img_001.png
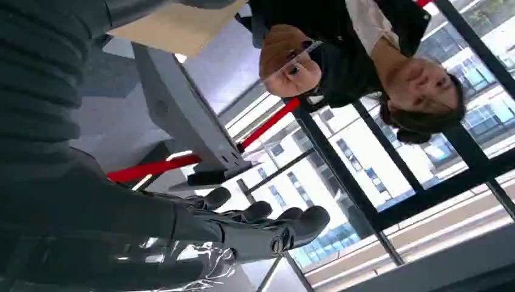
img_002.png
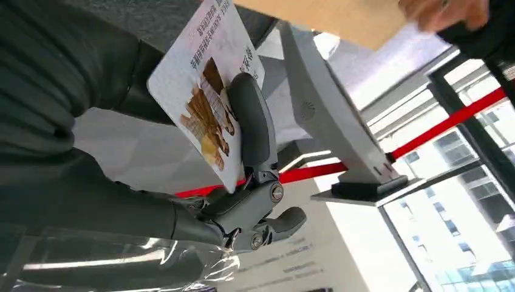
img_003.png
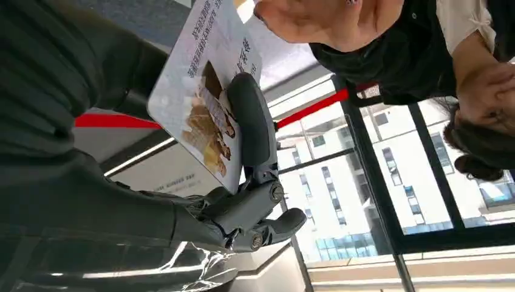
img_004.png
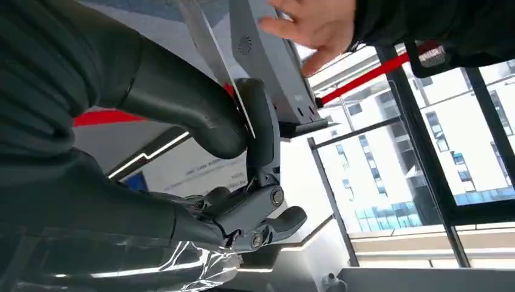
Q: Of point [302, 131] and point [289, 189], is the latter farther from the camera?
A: yes
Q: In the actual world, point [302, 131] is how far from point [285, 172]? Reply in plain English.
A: They're about 2.26 meters apart.
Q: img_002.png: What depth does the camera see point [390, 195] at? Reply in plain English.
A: The camera is 1.01 meters from point [390, 195].
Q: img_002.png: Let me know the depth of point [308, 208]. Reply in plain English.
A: I'd say 3.28 meters.
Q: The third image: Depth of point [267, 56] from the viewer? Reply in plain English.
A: Roughly 2.58 meters from the viewpoint.
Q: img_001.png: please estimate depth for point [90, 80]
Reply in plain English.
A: 1.69 meters from the camera.
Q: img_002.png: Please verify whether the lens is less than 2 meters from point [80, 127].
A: yes
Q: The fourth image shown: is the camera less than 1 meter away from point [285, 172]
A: no
